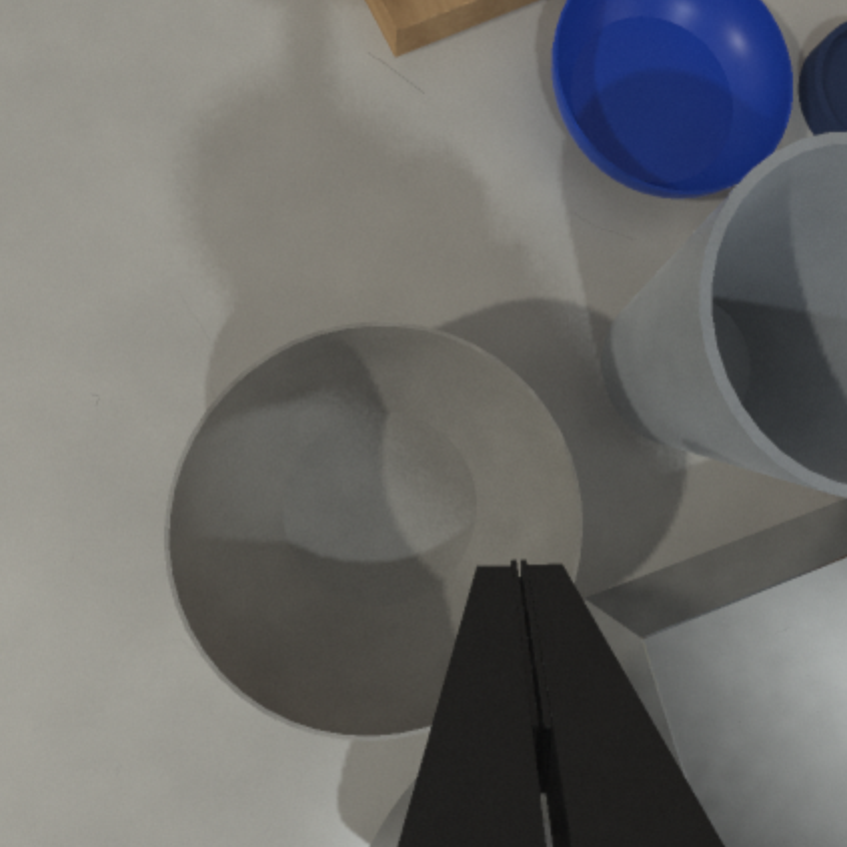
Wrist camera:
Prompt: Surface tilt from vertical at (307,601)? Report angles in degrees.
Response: 47 degrees

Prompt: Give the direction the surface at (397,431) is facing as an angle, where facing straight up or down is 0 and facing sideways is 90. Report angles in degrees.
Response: 0 degrees

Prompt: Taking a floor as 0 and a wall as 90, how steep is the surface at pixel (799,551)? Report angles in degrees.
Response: 90 degrees

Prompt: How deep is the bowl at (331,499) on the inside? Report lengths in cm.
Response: 4.8 centimetres

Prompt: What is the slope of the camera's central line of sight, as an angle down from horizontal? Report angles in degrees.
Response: 85 degrees

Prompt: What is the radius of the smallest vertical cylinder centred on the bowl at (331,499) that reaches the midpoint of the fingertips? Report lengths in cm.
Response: 2.4 centimetres

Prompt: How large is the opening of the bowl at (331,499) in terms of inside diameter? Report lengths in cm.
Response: 10.6 centimetres

